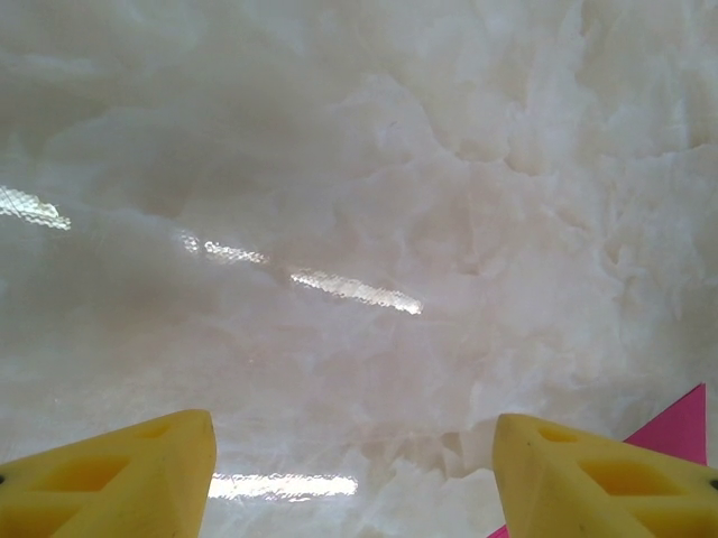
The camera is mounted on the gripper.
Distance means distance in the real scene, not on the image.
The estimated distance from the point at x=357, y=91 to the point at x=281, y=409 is 10.4 centimetres.
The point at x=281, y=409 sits 14.2 centimetres from the camera.
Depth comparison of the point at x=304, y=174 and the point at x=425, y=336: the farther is the point at x=425, y=336.
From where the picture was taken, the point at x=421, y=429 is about 17.0 centimetres away.
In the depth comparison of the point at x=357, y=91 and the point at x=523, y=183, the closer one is the point at x=357, y=91.
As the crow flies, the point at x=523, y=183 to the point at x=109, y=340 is 15.3 centimetres.
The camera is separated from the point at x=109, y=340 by 11.7 centimetres.
